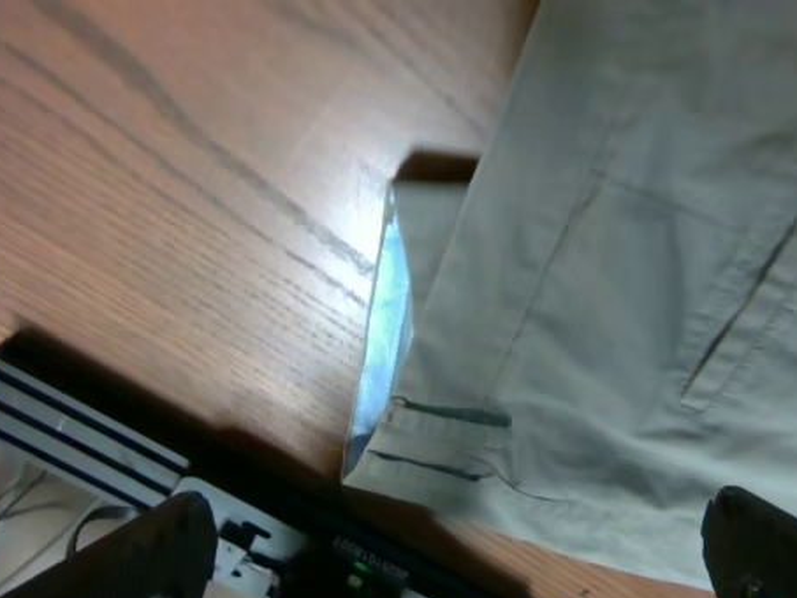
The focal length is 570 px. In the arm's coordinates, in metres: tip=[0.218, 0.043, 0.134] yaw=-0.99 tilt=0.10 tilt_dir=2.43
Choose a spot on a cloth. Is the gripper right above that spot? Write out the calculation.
Cloth: at (715, 315)
Spot straight below the gripper: (492, 232)
Offset right in the image ~ 0.088 m
Offset up in the image ~ -0.027 m
Image right, in the arm's axes = (cos(yaw), sin(yaw)) = (cos(-0.99), sin(-0.99)) = (0.549, -0.836)
Image up, in the arm's axes = (-sin(yaw), cos(yaw)) = (0.836, 0.549)
Move = offset right * image right + offset up * image up = 0.088 * (0.549, -0.836) + (-0.027) * (0.836, 0.549) = (0.026, -0.088) m
Goal = tip + move = (0.218, 0.043) + (0.026, -0.088) = (0.244, -0.045) m
Length of the move = sqrt(0.026**2 + (-0.088)**2) = 0.092 m
Lined up (within 0.02 m)? 0.092 >= 0.02, so no
